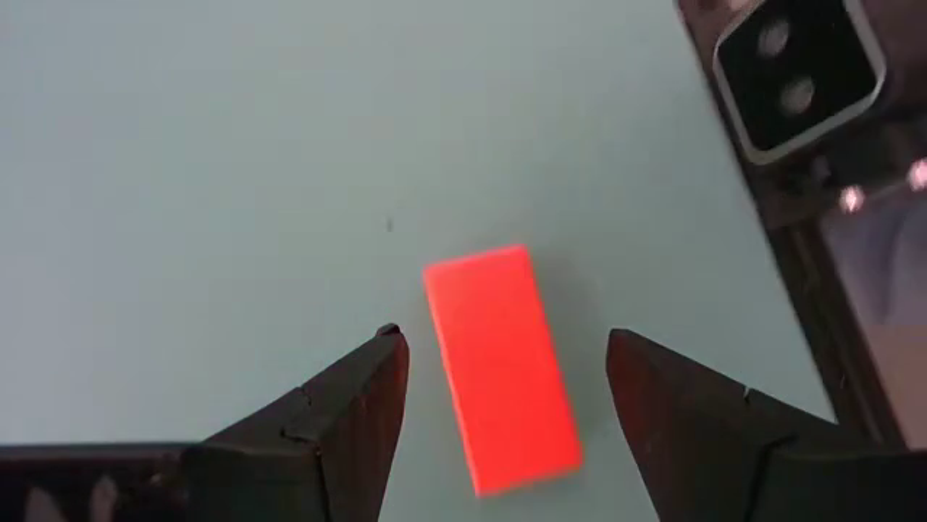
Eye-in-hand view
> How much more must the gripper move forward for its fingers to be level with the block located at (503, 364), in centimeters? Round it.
1 cm
